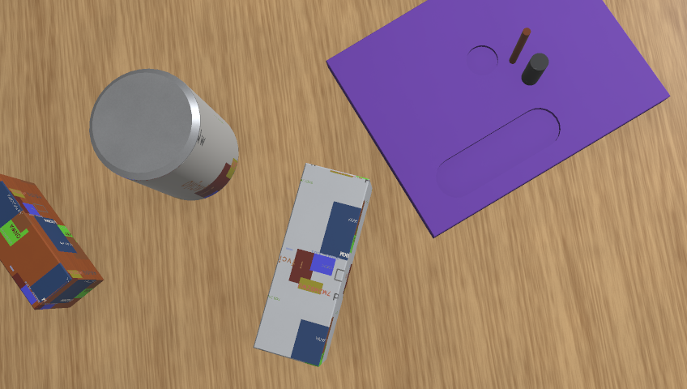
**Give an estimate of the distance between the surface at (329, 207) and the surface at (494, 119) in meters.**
0.14

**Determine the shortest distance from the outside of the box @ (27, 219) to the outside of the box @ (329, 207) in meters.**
0.14

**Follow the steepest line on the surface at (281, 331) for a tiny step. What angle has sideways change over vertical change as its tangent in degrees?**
90

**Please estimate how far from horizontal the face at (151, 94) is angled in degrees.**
0

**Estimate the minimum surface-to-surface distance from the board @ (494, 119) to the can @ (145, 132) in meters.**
0.09

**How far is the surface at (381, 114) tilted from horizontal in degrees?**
0

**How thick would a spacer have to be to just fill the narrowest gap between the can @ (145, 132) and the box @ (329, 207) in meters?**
0.06

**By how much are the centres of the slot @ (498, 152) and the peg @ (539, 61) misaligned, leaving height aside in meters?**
0.06

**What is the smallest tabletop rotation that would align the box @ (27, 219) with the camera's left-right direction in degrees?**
51

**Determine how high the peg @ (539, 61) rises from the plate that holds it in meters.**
0.04

